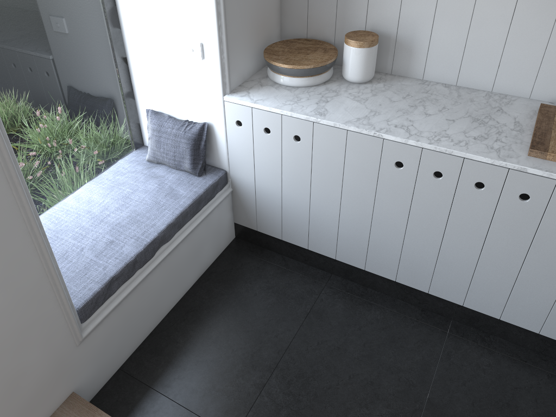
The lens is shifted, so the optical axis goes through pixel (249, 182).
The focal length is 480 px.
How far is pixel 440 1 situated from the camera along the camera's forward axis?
207cm

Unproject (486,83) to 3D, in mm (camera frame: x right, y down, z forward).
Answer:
(1057, -445, 2147)

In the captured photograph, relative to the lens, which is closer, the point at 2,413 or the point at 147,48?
the point at 2,413

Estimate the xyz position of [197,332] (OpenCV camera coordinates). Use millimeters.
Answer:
(-246, 699, 2246)

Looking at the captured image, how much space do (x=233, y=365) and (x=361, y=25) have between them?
168 centimetres

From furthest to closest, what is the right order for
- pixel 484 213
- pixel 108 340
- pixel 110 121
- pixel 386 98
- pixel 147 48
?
1. pixel 110 121
2. pixel 147 48
3. pixel 386 98
4. pixel 108 340
5. pixel 484 213

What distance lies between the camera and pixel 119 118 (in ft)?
8.29

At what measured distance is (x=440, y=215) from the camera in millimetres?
1966

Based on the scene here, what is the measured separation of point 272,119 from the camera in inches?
84.8

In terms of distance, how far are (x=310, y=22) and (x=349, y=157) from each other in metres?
0.81

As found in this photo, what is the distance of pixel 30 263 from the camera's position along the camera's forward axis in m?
1.52

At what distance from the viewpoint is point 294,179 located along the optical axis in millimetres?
2282

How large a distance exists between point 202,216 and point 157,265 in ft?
1.15

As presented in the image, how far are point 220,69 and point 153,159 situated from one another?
65 cm

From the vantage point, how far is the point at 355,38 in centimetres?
218

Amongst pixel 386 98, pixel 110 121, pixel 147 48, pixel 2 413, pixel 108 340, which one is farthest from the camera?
pixel 110 121

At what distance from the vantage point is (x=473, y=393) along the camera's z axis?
1.95 meters

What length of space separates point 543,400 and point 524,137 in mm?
1051

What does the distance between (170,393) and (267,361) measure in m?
0.44

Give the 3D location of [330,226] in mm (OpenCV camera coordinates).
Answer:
(387, 209, 2318)

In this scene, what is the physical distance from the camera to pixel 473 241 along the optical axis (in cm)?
195

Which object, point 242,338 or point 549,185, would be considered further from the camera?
point 242,338

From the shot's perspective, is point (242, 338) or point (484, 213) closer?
point (484, 213)
